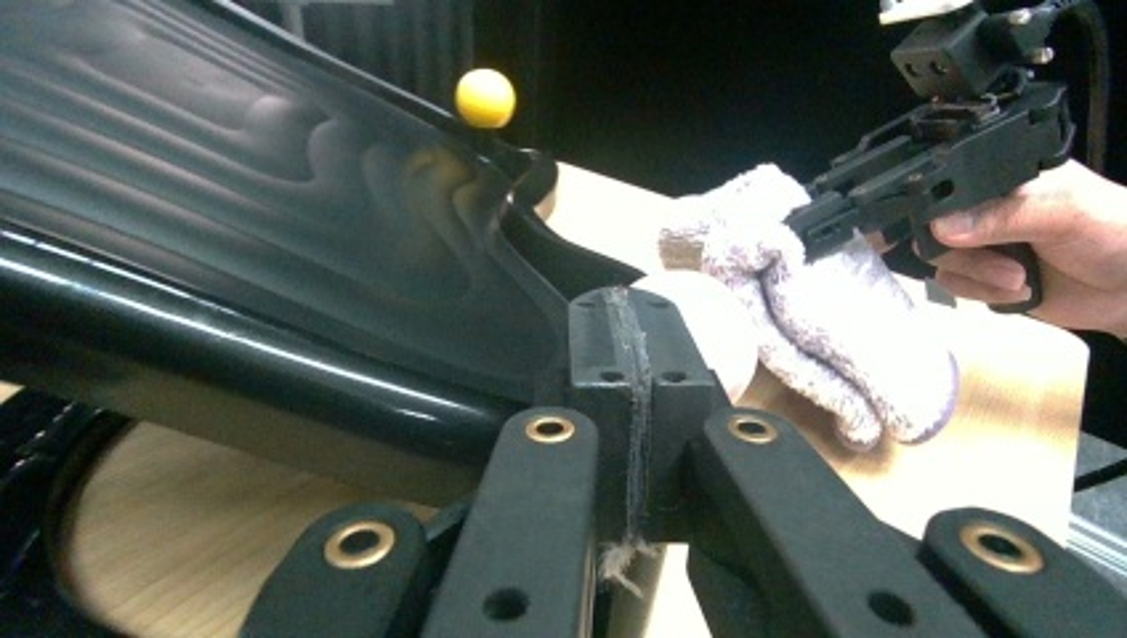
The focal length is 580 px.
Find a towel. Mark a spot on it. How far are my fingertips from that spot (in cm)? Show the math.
Where the fingertips would meet: at (616, 352), depth ≈ 11.2 cm
Towel: at (851, 349), depth ≈ 25.8 cm
Forward = object depth - fingertip depth = 25.8 - 11.2 = 14.6 cm
Right of the fingertips ≈ 12.0 cm
Down from the fingertips ≈ 0.7 cm
Distance = sqrt(forward^2 + right^2 + down^2) = sqrt(14.6^2 + 12.0^2 + 0.7^2) = 18.9 cm
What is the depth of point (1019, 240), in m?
0.25
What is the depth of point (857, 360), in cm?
25.8
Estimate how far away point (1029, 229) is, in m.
0.25
